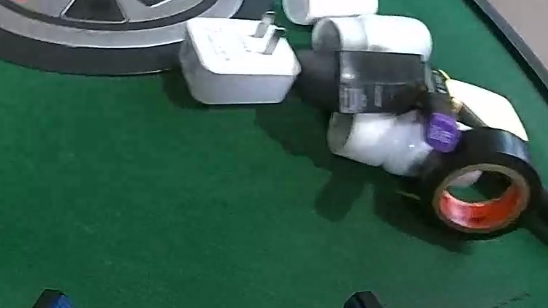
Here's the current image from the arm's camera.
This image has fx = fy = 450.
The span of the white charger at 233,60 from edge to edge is 5cm.
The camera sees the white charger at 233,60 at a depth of 19cm.
